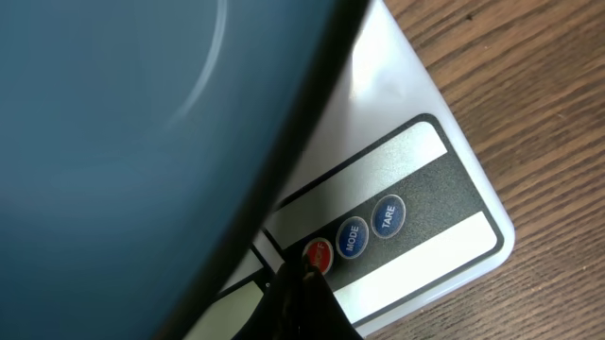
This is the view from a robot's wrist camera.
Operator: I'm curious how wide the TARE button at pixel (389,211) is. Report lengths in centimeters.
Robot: 1.1 cm
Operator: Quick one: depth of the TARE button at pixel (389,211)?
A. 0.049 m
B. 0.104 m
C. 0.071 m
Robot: B. 0.104 m
